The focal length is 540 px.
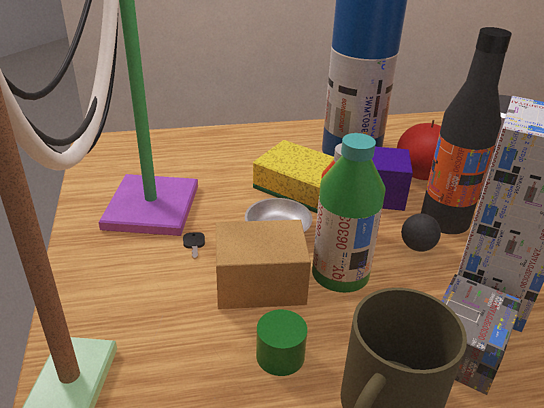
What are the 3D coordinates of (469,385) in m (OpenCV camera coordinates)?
(0.170, 0.156, 0.461)

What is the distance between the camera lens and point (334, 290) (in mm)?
552

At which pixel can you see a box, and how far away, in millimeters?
[262,264], 499 millimeters

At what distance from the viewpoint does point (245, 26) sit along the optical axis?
0.951 metres

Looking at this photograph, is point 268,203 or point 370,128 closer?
point 268,203

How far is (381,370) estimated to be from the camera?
14.75 inches

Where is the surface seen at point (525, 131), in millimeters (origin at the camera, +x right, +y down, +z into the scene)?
(197, -56, 418)

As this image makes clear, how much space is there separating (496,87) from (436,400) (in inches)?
12.84

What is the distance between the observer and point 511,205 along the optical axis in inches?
17.83

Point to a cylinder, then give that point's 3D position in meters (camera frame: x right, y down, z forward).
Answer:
(281,342), at (0.008, 0.116, 0.451)

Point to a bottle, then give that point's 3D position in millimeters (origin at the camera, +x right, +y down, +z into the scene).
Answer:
(348,217), at (71, 12, 497)

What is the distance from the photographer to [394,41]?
66.9cm

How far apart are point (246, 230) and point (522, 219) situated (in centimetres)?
25.2

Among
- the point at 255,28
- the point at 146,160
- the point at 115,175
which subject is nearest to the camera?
the point at 146,160

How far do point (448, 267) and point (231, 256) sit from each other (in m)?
0.247

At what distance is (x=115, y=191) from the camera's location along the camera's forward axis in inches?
27.18

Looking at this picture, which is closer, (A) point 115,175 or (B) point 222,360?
(B) point 222,360

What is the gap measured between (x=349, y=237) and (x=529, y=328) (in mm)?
197

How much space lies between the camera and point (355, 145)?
0.479 meters

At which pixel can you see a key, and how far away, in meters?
(194, 242), 0.606 meters

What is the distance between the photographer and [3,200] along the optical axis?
333 mm
